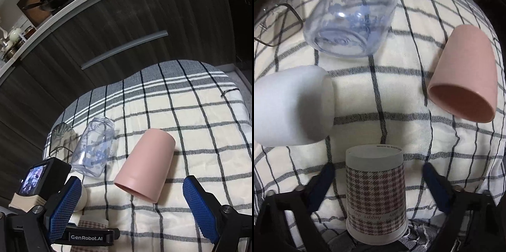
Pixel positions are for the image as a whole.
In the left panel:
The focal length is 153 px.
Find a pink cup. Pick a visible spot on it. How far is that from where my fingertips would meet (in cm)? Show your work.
Where the fingertips would meet: at (133, 179), depth ≈ 12.9 cm
Pink cup: at (146, 164), depth ≈ 21.3 cm
Forward = object depth - fingertip depth = 21.3 - 12.9 = 8.4 cm
Right of the fingertips ≈ 1.9 cm
Down from the fingertips ≈ 0.2 cm
Total distance = sqrt(forward^2 + right^2 + down^2) = sqrt(8.4^2 + 1.9^2 + 0.2^2) = 8.6 cm
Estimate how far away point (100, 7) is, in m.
0.577
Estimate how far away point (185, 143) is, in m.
0.272
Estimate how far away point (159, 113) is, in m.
0.339
